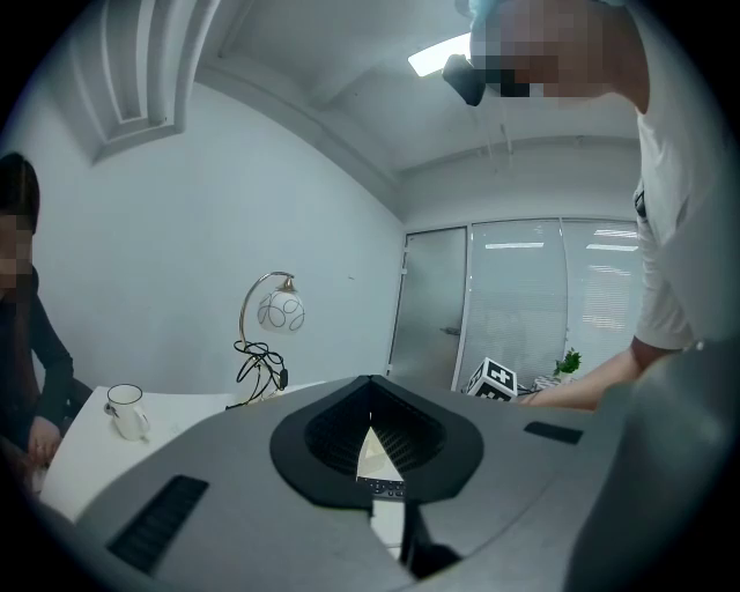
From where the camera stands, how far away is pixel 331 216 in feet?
5.115

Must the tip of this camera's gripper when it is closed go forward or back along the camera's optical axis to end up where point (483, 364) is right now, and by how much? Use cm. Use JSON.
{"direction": "forward", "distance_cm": 14.2}

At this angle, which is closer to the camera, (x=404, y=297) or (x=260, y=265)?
(x=260, y=265)

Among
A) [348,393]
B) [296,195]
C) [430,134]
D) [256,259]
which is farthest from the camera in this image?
[430,134]

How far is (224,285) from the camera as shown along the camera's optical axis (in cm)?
94.7

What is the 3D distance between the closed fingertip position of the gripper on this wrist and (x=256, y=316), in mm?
1293

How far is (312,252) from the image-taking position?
4.741 ft

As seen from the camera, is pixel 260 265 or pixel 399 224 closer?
pixel 260 265

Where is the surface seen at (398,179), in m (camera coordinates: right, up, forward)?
(0.480, 1.868, 2.567)

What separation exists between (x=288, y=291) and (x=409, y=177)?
10.205 ft

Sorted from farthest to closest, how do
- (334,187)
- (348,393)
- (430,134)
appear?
(430,134) > (334,187) > (348,393)

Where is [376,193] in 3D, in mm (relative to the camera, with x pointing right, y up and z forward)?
(101, 1404, 2272)

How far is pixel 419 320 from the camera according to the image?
2201 mm

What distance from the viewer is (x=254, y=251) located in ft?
3.560

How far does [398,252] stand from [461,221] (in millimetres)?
959

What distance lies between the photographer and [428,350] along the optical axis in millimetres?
2048

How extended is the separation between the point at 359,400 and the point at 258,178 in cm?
153.8

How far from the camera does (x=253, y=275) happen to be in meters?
1.091

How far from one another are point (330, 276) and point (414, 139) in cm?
222.2

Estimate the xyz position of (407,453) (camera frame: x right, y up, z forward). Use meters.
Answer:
(0.019, -0.082, 0.069)

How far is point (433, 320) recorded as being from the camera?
2083 mm

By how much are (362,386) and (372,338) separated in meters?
2.077

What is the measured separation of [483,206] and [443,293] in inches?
48.77

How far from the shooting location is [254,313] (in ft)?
3.625

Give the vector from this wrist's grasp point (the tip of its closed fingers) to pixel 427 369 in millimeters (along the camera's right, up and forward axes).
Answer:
(712, -898, 1899)

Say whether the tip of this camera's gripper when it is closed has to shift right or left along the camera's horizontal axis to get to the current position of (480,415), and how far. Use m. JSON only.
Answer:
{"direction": "right", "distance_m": 0.038}

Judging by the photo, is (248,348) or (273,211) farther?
(273,211)
